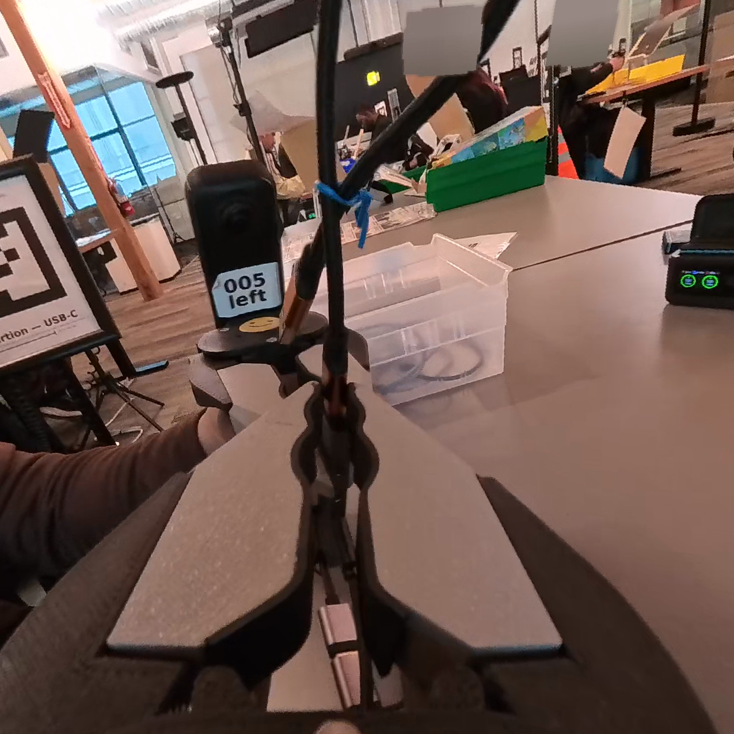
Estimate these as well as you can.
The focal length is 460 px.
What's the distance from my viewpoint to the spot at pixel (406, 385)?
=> Depth: 45.3 cm.
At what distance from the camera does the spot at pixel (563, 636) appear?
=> Roughly 6.3 cm.
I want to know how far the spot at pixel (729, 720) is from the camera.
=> 17.8 cm from the camera.
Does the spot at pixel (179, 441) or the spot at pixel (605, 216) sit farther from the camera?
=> That would be the spot at pixel (605, 216).
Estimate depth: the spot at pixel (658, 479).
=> 30.2 cm.
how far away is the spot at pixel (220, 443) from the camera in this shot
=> Around 29.3 cm.
